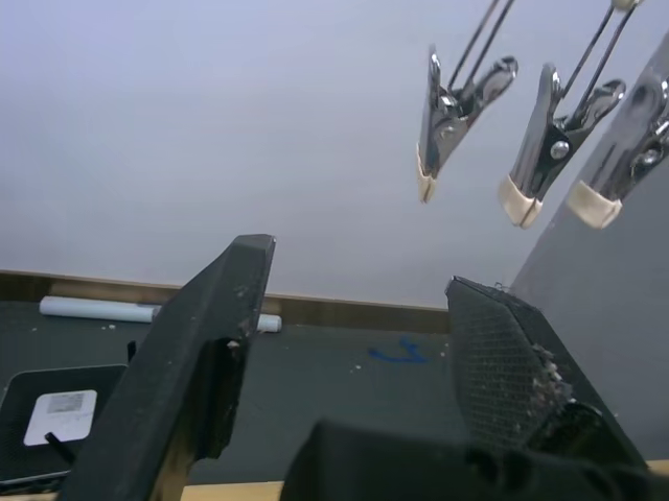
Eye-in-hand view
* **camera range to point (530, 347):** 70 millimetres
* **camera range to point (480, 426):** 76 millimetres
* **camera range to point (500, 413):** 71 millimetres
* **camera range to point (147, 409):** 61 millimetres
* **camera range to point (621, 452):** 61 millimetres
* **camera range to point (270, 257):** 84 millimetres
